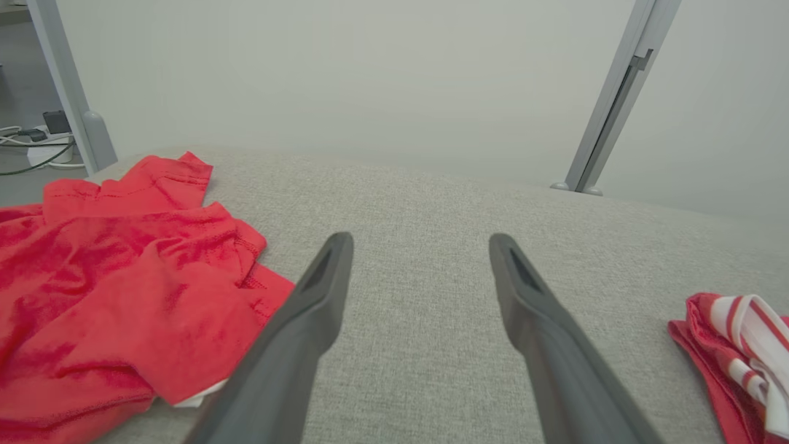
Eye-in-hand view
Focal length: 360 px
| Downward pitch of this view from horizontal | 35 degrees |
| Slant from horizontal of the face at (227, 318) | 24 degrees |
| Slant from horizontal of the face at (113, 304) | 25 degrees |
